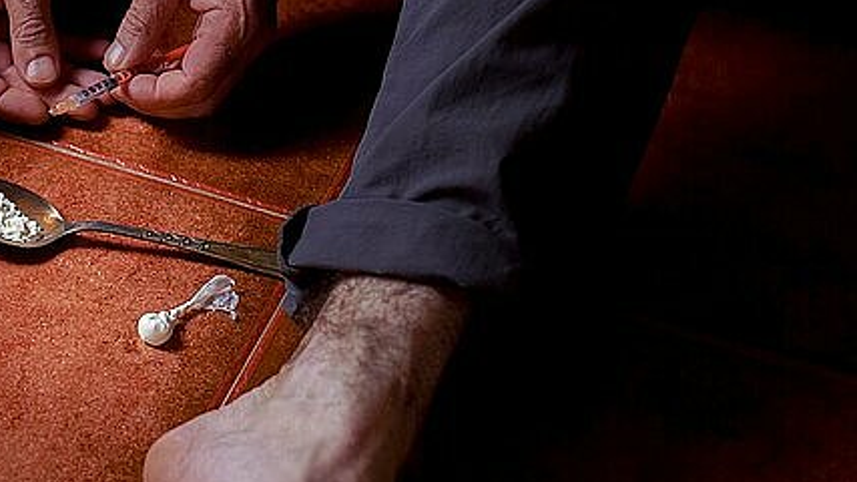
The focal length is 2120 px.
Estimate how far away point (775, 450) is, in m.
0.982
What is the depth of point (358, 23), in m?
1.185
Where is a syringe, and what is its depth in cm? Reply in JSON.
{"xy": [115, 83], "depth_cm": 109.2}
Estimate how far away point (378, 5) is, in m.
1.199
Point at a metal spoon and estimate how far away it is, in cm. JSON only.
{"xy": [67, 229], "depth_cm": 102.6}
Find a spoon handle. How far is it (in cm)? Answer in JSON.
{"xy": [193, 246], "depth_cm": 102.8}
